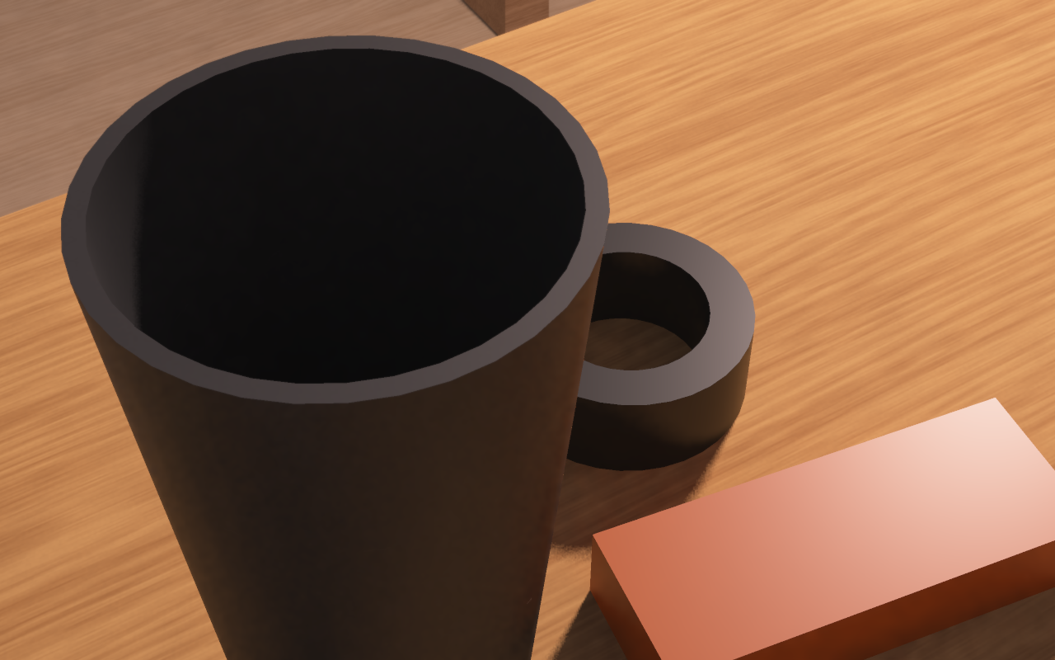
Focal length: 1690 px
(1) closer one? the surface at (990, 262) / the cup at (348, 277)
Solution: The cup at (348, 277), by the look of it.
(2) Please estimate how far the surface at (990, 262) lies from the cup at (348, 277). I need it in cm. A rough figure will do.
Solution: Approximately 16 cm.
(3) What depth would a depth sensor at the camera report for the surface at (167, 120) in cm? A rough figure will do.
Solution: Approximately 23 cm.
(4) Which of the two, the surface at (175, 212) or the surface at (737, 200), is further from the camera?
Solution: It's the surface at (737, 200).
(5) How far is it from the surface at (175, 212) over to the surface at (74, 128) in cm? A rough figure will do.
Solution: It comes to 151 cm.
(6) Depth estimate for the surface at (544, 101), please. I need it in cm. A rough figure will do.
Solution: Estimated at 23 cm.
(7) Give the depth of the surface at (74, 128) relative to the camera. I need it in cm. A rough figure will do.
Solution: 167 cm, roughly.
